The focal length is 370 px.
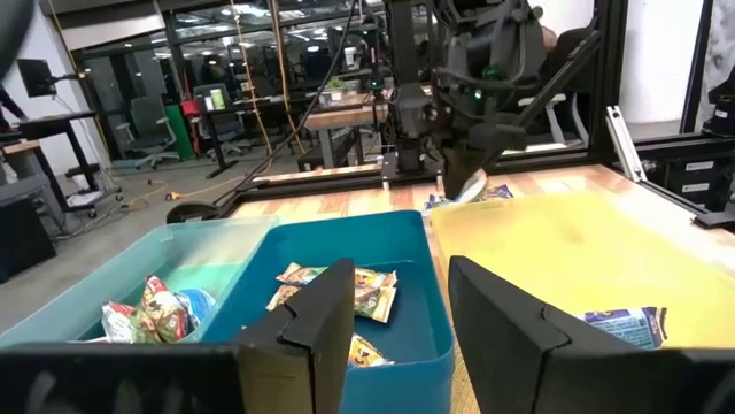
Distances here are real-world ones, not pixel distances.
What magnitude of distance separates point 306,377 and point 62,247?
3891 millimetres

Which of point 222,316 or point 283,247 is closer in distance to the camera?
point 222,316

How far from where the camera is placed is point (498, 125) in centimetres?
40.7

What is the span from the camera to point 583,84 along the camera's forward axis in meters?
0.69

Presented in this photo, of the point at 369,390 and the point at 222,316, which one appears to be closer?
the point at 369,390

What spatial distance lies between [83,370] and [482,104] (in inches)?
16.56

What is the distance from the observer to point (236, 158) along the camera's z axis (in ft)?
14.64

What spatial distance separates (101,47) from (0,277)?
295.0 cm

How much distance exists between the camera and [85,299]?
0.41m

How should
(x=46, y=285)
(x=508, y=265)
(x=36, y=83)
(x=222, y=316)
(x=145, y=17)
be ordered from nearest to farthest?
1. (x=222, y=316)
2. (x=508, y=265)
3. (x=46, y=285)
4. (x=36, y=83)
5. (x=145, y=17)

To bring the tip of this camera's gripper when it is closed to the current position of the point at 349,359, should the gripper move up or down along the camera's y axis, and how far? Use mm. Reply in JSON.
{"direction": "down", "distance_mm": 99}

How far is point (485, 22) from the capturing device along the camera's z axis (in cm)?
39.5

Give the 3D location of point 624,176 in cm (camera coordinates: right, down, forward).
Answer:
(44.7, -6.0, 65.0)

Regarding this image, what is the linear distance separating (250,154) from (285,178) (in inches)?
152.46

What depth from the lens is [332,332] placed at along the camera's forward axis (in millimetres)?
73

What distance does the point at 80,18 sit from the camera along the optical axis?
4130 millimetres

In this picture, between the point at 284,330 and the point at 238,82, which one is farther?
the point at 238,82

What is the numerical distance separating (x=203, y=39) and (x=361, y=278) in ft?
15.45

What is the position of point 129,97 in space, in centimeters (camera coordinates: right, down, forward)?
(-288.7, -135.8, 440.5)

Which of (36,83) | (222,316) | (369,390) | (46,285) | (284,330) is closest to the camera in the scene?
(284,330)

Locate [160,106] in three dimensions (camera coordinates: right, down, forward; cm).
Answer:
(-251.6, -124.8, 441.4)

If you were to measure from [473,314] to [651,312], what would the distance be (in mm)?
280

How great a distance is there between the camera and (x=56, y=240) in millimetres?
3193

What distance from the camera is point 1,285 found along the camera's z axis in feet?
8.24

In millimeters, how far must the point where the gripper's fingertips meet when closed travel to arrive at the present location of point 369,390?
153

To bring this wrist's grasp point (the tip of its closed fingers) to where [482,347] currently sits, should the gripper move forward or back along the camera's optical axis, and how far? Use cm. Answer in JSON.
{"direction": "back", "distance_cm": 2.8}

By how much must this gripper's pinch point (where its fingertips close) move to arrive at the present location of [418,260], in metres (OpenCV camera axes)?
(0.050, 0.043, 0.356)
